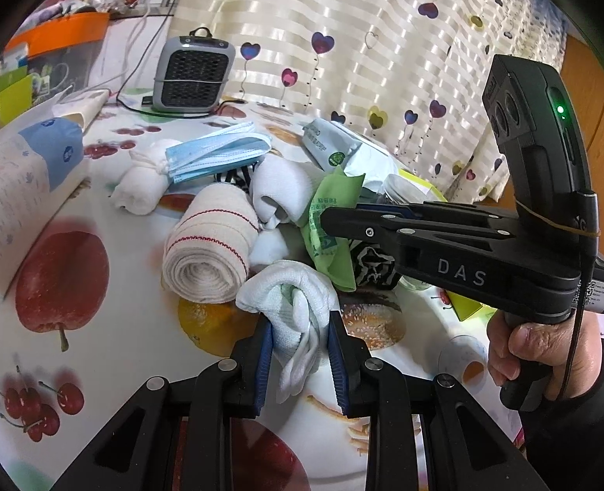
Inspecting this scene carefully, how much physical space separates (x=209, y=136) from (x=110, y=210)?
99 millimetres

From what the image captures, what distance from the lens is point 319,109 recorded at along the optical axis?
0.605 m

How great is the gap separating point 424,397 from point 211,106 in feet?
1.432

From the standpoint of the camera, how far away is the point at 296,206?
6.07 inches

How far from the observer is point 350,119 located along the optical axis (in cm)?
63.4

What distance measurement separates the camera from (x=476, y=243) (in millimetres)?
76

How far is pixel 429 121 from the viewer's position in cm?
68.0

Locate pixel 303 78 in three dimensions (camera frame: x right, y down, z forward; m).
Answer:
(0.005, -0.438, 0.519)

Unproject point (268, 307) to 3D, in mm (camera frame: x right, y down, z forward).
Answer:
(-15, 28, 105)

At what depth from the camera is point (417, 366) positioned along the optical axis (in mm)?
157

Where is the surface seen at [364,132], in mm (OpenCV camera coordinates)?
(200, -363, 689)

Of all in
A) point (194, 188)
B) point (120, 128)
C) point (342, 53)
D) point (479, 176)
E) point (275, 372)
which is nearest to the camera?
point (275, 372)

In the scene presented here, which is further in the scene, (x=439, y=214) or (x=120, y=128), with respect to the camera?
(x=120, y=128)

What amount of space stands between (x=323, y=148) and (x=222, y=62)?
213 millimetres

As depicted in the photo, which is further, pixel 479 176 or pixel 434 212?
pixel 479 176

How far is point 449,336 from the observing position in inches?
7.68

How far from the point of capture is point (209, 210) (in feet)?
0.396

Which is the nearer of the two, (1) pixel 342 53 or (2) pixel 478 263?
(2) pixel 478 263

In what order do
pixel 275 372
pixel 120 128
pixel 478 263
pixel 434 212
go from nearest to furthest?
pixel 478 263 < pixel 275 372 < pixel 434 212 < pixel 120 128

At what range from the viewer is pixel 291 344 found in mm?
105

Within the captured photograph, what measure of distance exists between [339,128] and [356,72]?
14.88 inches

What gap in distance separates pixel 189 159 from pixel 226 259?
10.3 centimetres

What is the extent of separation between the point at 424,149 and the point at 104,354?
0.975m
